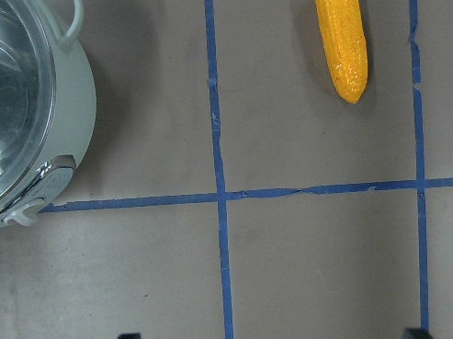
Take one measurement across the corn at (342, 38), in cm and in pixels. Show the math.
Physical size ≈ 4.5 cm
Edges: (323, 42), (365, 35)
Size in pixels = √((365 − 323)² + (42 − 35)²) = 43 px
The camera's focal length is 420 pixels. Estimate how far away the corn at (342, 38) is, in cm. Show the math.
Distance = focal length × physical size / size in pixels = 420 × 4.5 / 43 = 44.0 cm
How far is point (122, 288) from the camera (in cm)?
48.4
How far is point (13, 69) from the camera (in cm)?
41.9
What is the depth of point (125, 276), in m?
0.48
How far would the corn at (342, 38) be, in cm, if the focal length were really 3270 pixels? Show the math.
Distance = focal length × physical size / size in pixels = 3270 × 4.5 / 43 = 342.2 cm
